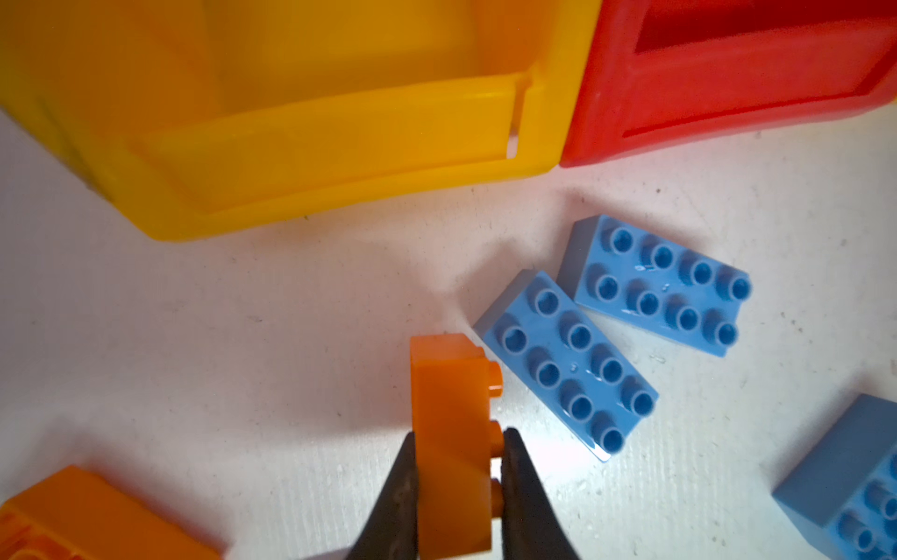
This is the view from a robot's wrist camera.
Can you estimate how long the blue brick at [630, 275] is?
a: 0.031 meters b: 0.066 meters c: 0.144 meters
b
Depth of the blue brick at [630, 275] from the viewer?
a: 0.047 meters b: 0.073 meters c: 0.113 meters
c
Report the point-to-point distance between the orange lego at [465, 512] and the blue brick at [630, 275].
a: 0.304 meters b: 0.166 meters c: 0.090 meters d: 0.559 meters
c
